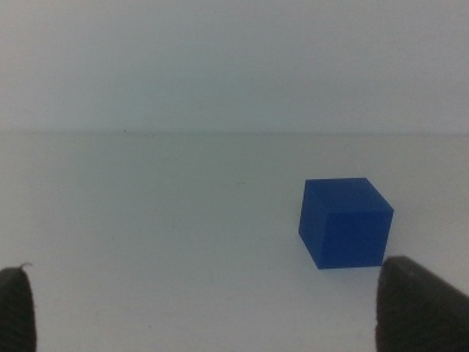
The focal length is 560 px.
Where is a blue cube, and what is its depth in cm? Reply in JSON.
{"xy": [345, 222], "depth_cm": 41.2}
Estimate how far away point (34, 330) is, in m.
0.12
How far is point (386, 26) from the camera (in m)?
0.60
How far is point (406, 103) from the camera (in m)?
0.65
